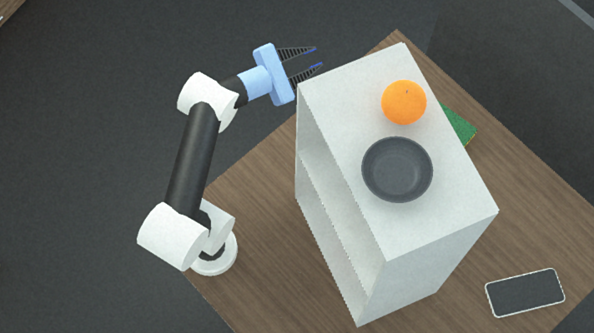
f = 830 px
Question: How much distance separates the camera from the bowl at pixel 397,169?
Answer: About 1.23 m

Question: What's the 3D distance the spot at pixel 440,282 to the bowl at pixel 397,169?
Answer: About 0.46 m

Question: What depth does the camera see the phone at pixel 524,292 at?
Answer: About 1.71 m

